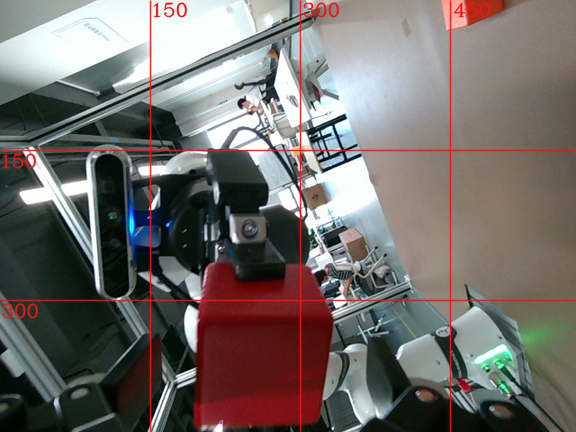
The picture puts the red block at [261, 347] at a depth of 14.9 cm.
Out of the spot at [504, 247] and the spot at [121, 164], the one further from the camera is the spot at [504, 247].
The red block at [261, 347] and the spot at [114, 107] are 132.8 cm apart.
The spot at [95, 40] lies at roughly 264.0 cm from the camera.
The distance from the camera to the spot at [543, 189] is 48.8 cm.
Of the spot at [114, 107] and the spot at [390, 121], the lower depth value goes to the spot at [390, 121].
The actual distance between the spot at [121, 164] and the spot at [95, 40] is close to 305.3 cm.
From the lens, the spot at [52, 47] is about 249.1 cm away.
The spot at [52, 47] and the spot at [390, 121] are 269.8 cm apart.
